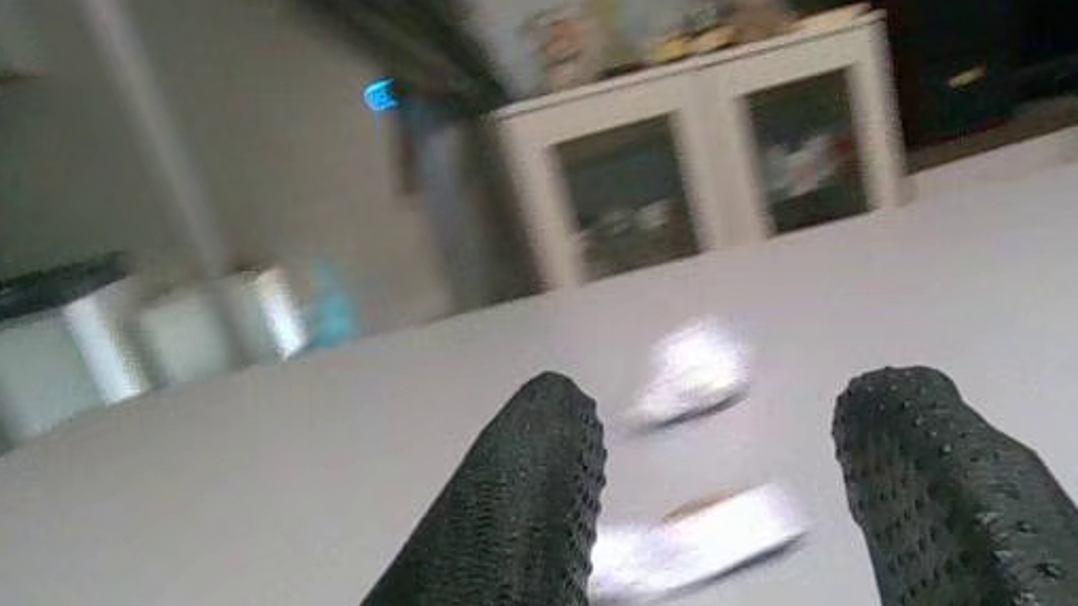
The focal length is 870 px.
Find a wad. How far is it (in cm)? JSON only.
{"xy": [687, 373], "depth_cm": 44.7}
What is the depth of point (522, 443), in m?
0.081
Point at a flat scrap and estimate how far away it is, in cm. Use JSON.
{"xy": [702, 543], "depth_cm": 31.5}
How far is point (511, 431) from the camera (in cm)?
8.4
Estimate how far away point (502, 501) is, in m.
0.072
